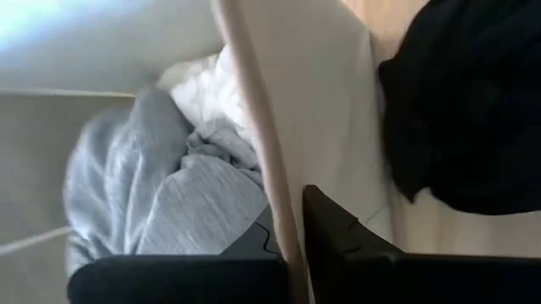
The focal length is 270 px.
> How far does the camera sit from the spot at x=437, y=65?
0.175 m.
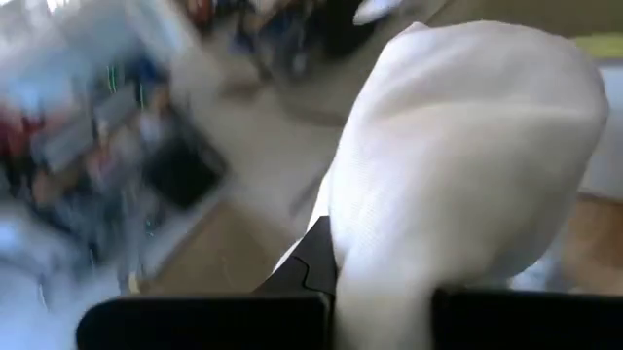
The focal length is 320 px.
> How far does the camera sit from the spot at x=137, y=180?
2.837 m.
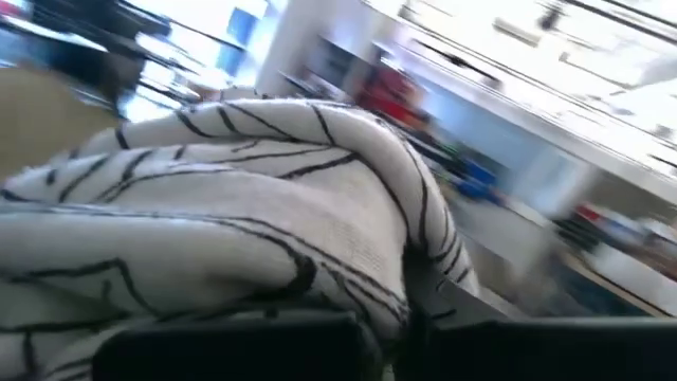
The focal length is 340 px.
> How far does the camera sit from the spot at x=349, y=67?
3.449 m.
